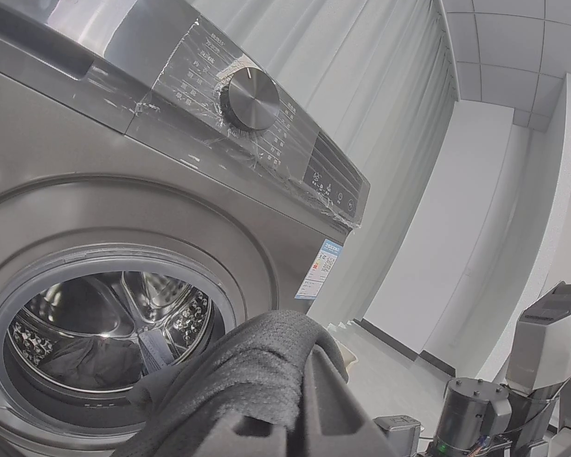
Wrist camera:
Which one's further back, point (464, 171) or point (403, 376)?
point (464, 171)

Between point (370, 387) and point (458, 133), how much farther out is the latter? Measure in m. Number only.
0.93

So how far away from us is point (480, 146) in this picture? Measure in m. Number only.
2.08

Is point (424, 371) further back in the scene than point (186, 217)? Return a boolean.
true

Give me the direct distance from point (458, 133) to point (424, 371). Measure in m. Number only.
2.52

